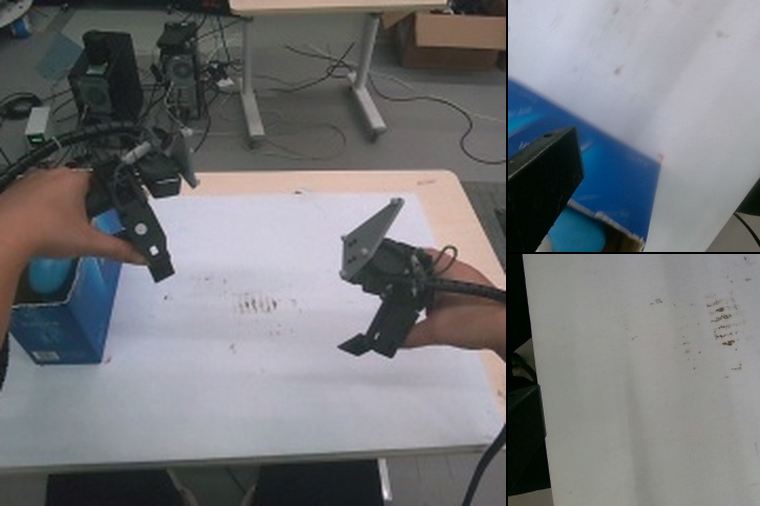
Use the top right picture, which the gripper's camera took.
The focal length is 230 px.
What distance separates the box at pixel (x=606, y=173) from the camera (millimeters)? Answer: Looks like 241 mm.
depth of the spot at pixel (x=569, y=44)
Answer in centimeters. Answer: 31.7 cm.
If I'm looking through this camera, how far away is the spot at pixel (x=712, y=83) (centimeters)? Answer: Close to 29.5 cm.
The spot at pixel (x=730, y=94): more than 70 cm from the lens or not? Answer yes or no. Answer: No.
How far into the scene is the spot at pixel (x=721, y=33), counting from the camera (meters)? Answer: 0.279 m.
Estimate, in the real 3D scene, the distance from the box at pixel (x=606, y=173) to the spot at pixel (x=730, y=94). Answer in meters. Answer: The distance is about 0.191 m.
